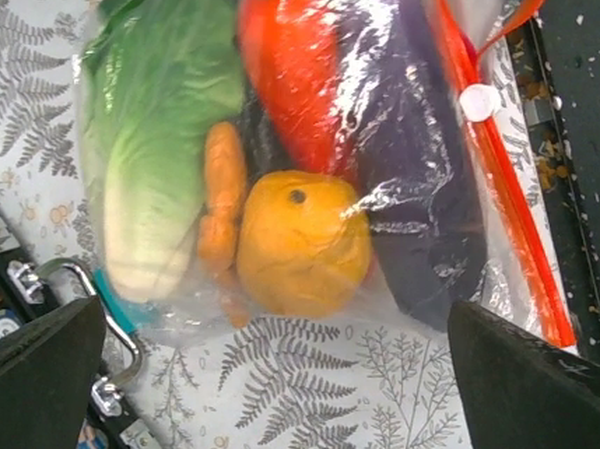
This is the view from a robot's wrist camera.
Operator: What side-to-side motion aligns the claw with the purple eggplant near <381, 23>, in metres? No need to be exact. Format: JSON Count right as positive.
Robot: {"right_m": 0.04}
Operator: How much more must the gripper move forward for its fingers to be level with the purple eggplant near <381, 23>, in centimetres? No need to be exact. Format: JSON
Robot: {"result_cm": 13}
